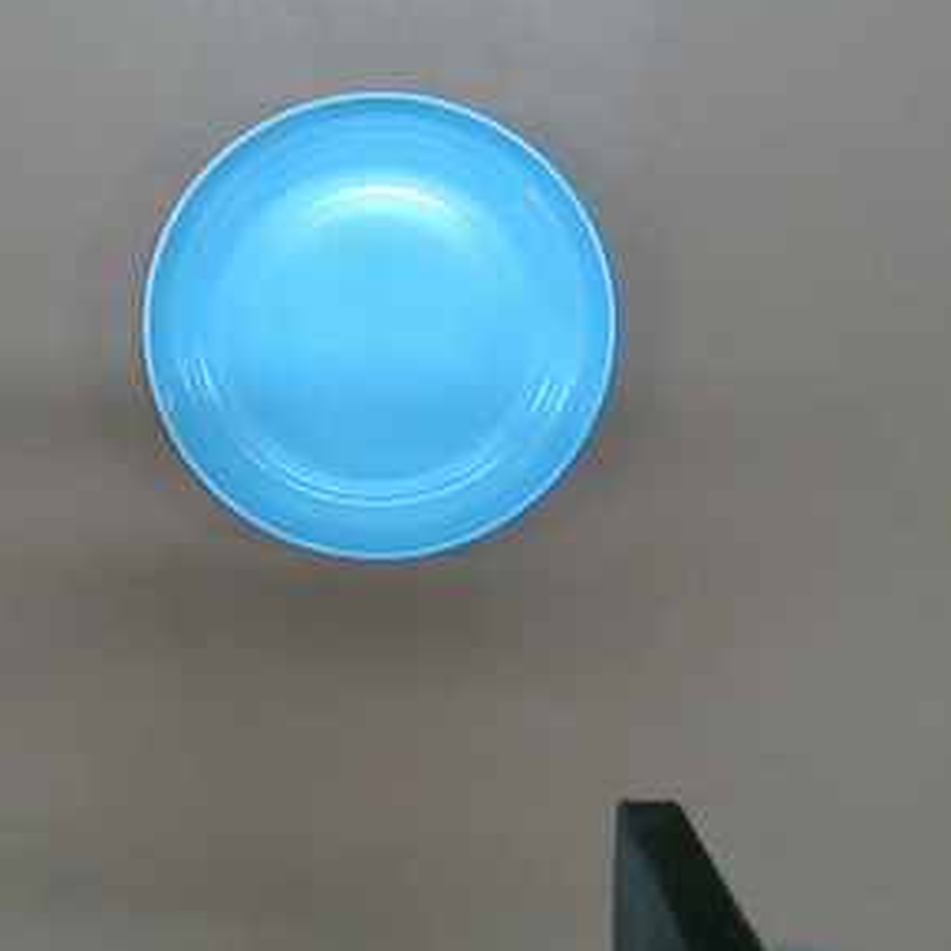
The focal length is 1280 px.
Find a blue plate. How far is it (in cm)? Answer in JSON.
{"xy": [380, 324], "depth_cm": 55.2}
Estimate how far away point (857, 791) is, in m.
0.591
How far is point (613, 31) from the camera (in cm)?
53.7
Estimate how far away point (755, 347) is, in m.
0.558
